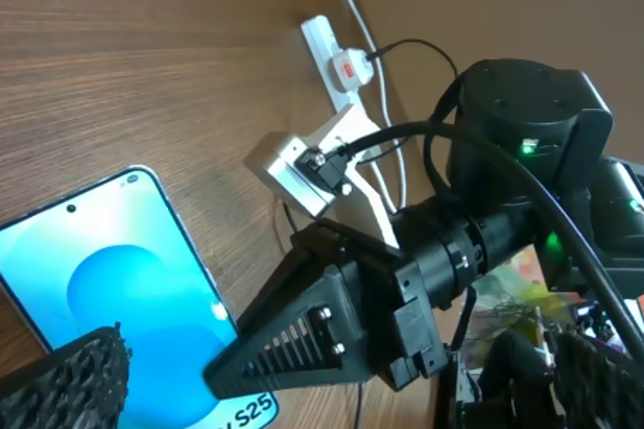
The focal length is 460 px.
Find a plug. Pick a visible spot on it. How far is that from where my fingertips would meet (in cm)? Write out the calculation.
Where the fingertips would meet: pixel (345, 354), depth ≈ 9.5 cm
Plug: pixel (350, 65), depth ≈ 56.7 cm
Ahead = object depth - fingertip depth = 56.7 - 9.5 = 47.2 cm
Right of the fingertips ≈ 0.2 cm
Down from the fingertips ≈ -19.0 cm
Straight-line distance = √(ahead² + right² + down²) = √(47.2² + 0.2² + (-19.0)²) = 50.9 cm
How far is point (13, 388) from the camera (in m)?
0.07
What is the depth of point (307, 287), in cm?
21.3
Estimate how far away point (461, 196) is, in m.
0.25
